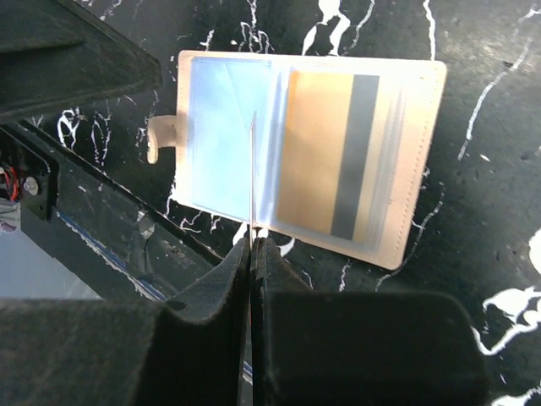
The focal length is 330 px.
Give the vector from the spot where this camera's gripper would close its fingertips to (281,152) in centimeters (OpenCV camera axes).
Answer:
(1.4, -4.7, 4.2)

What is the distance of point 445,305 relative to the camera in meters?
0.034

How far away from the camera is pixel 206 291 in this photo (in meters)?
0.084

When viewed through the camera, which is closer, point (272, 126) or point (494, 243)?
point (494, 243)

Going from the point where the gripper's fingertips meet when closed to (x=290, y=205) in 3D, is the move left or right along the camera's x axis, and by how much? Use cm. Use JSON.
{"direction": "right", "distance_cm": 2.0}

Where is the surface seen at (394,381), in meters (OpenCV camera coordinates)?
(0.011, 0.015, 0.029)

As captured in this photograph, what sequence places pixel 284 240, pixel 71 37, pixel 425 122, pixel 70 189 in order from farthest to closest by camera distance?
pixel 70 189
pixel 284 240
pixel 425 122
pixel 71 37

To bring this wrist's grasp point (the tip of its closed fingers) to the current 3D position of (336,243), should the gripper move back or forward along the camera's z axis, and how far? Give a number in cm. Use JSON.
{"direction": "forward", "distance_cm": 4.0}

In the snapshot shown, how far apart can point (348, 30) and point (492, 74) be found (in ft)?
0.228

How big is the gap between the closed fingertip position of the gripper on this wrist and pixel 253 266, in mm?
44

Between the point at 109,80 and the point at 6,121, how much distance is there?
1.62 inches

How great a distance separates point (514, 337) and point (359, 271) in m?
0.081

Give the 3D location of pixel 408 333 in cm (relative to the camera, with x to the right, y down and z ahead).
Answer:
(1.3, 1.2, 3.2)

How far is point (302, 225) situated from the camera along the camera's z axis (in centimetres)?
19.8

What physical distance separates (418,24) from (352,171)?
7.4 cm

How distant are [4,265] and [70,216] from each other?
18.8 cm

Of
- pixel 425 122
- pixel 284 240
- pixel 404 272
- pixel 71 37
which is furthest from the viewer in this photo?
pixel 284 240

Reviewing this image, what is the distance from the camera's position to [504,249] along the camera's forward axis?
0.157 m

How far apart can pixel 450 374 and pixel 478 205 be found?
0.153 meters

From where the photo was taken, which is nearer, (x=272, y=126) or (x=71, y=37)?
(x=71, y=37)

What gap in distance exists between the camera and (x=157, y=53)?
0.227 metres

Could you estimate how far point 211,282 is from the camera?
0.299 ft

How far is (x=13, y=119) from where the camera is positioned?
4.83 inches

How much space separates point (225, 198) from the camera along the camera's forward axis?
0.217 meters

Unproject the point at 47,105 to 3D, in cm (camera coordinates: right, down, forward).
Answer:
(-8.8, -4.0, 12.9)

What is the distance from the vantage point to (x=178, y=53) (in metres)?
0.218

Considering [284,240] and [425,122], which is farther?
[284,240]
